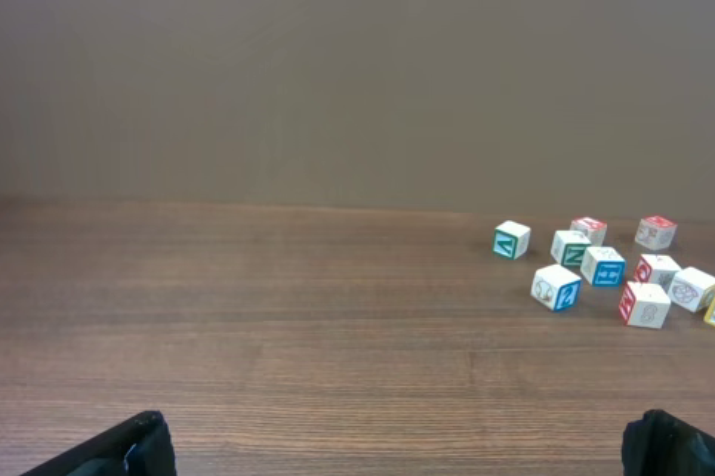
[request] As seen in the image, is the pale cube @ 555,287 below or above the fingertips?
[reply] The pale cube @ 555,287 appears above the fingertips in the image.
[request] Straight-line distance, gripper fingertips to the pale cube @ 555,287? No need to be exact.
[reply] Something like 14 inches.
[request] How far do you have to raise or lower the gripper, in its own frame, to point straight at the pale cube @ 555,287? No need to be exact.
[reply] It's 5 inches down in the gripper's frame.
